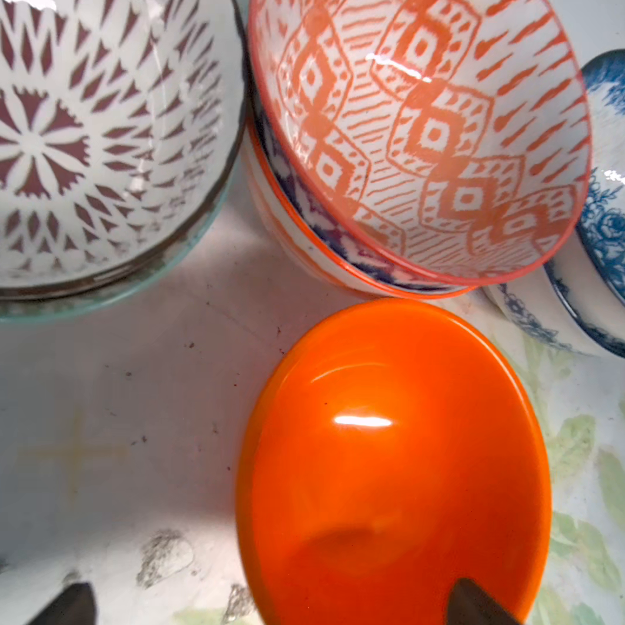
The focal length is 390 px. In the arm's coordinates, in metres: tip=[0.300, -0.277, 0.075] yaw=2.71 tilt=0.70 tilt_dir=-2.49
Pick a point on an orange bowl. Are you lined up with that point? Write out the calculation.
Orange bowl: at (365, 532)
Spot straight below the gripper: (209, 523)
Offset right in the picture ≈ 0.052 m
Offset up in the picture ≈ -0.001 m
Picture right, in the arm's axes = (cos(yaw), sin(yaw)) = (cos(2.71), sin(2.71)) = (-0.908, 0.418)
Picture up, in the arm's axes = (-sin(yaw), cos(yaw)) = (-0.418, -0.908)
Move = offset right × picture right + offset up × picture up = 0.052 × (-0.908, 0.418) + (-0.001) × (-0.418, -0.908) = (-0.047, 0.023) m
Target = tip + move = (0.300, -0.277) + (-0.047, 0.023) = (0.253, -0.254) m
Length of the move = √((-0.047)² + 0.023²) = 0.052 m
Lined up (within 0.02 m)? 0.052 ≥ 0.02, so no
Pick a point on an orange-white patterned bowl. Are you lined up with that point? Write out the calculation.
Orange-white patterned bowl: at (420, 86)
Spot straight below the gripper: (209, 523)
Offset right in the picture ≈ 0.071 m
Offset up in the picture ≈ 0.161 m
Picture right, in the arm's axes = (cos(yaw), sin(yaw)) = (cos(2.71), sin(2.71)) = (-0.908, 0.418)
Picture up, in the arm's axes = (-sin(yaw), cos(yaw)) = (-0.418, -0.908)
Move = offset right × picture right + offset up × picture up = 0.071 × (-0.908, 0.418) + 0.161 × (-0.418, -0.908) = (-0.132, -0.117) m
Target = tip + move = (0.300, -0.277) + (-0.132, -0.117) = (0.168, -0.394) m
Length of the move = √((-0.132)² + (-0.117)²) = 0.176 m
Lined up (within 0.02 m)? 0.176 ≥ 0.02, so no
